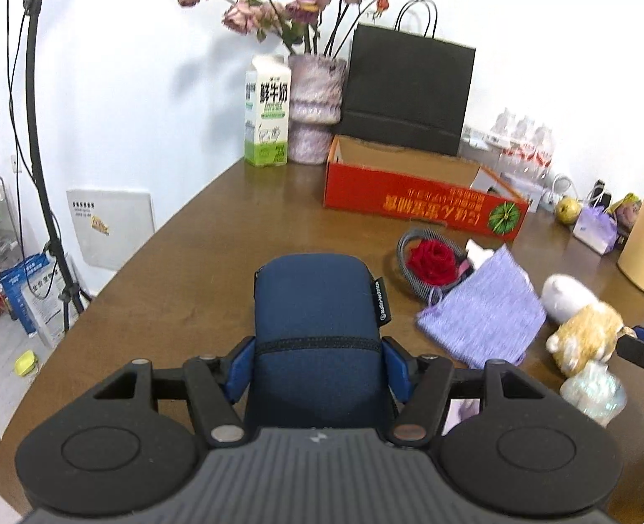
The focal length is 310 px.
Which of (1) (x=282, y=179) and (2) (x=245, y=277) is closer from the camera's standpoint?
(2) (x=245, y=277)

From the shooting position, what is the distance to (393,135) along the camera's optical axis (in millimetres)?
602

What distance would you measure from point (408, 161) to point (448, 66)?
0.231 metres

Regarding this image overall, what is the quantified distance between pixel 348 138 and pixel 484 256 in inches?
16.19

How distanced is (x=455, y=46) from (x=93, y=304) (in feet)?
2.374

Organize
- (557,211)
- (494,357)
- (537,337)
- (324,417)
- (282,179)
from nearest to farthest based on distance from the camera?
(324,417) → (494,357) → (537,337) → (282,179) → (557,211)

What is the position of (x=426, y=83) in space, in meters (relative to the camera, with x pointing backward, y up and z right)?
(-0.535, 0.365, 0.213)

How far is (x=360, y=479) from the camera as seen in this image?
4.6 cm

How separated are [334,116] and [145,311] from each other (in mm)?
528

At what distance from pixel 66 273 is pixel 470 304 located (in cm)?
82.1

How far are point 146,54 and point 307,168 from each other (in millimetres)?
588

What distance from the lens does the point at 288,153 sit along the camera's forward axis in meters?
0.658

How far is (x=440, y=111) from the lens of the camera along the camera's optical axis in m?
0.558

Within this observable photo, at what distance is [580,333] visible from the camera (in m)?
0.202

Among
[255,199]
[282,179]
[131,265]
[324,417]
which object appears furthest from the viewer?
[282,179]

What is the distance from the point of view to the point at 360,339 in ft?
0.446

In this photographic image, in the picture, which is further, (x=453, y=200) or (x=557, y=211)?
(x=557, y=211)

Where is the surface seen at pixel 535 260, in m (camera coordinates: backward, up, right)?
(-0.408, 0.004, 0.338)

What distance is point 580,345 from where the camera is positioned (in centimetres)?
19.4

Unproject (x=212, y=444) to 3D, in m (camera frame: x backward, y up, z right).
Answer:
(-0.054, -0.038, -0.023)

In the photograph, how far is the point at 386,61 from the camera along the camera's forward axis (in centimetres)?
52.6

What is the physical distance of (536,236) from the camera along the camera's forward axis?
0.497m

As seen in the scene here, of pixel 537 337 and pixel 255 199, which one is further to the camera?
pixel 255 199
